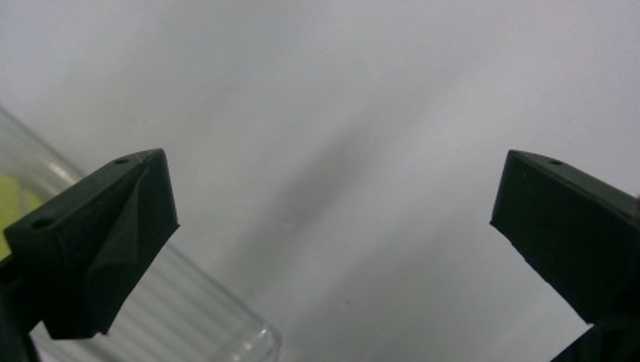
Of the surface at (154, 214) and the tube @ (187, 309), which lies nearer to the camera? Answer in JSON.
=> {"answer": "surface at (154, 214)"}
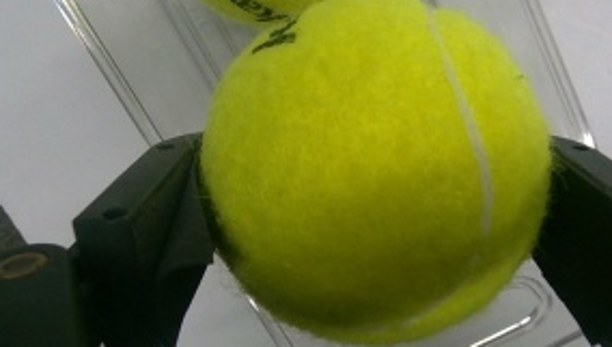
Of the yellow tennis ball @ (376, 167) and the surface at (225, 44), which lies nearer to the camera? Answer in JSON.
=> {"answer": "yellow tennis ball @ (376, 167)"}
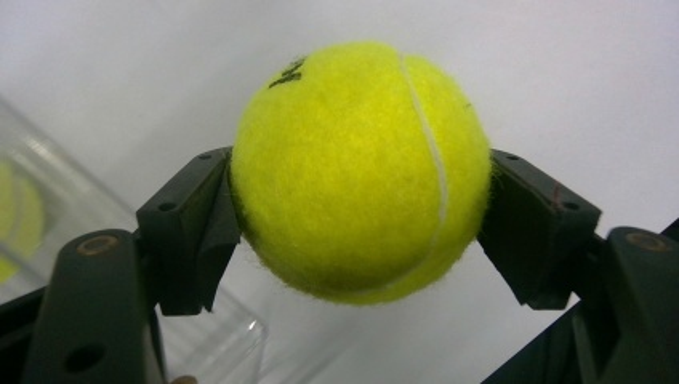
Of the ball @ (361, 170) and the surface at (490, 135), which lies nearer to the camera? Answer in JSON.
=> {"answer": "ball @ (361, 170)"}
